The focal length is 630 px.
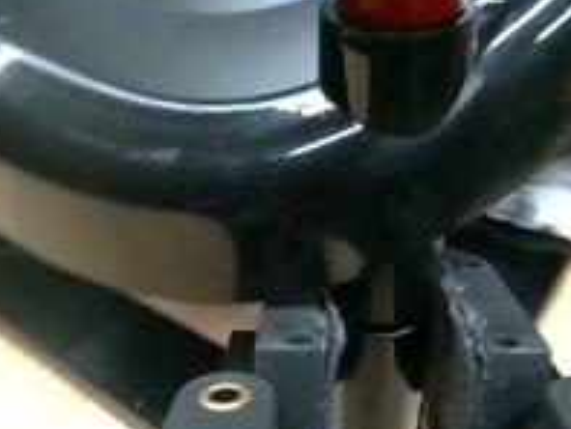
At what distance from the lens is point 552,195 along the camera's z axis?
20.2cm

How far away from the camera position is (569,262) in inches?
7.79

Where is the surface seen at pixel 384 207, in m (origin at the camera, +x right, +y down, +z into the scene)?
(0.012, -0.001, 0.078)

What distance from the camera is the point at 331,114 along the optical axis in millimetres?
78

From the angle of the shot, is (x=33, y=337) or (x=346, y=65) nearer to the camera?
(x=346, y=65)

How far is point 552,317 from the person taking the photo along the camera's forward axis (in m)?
0.18

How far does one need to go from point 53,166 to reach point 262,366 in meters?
0.04

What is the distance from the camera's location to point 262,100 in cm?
8.1

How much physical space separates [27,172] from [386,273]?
0.05 m

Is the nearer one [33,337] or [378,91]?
[378,91]

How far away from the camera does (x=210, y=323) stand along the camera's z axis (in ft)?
0.62

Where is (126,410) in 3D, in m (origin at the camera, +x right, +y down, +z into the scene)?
(-0.041, 0.050, 0.159)

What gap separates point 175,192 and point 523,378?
48 millimetres

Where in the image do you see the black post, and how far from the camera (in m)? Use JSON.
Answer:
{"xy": [381, 418], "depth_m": 0.093}

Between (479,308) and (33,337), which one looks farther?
(33,337)

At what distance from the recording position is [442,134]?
7.6cm

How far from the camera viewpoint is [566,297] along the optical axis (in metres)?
0.19

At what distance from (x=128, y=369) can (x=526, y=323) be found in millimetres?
119
